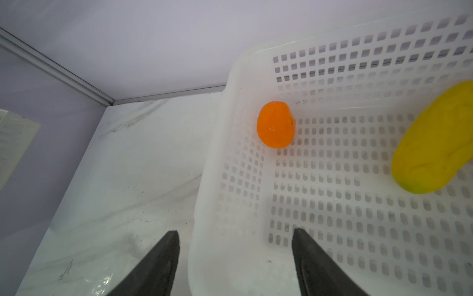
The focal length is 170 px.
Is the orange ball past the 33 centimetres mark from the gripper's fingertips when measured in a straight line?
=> No
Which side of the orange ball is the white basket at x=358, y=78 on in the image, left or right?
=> Right
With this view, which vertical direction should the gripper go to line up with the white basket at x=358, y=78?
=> Up
